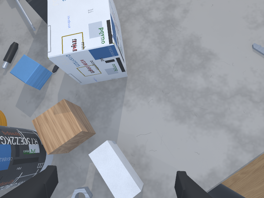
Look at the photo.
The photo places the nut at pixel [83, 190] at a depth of 19 centimeters.
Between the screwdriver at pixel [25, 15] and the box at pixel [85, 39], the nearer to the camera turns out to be the box.
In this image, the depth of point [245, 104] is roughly 20 centimeters.
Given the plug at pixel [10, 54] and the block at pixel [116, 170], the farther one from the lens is the plug.
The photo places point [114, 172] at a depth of 17 centimeters.
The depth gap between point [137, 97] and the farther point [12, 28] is 6 centimeters.
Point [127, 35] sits 25 centimeters from the camera.
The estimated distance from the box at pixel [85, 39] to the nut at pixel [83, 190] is 16 centimeters.
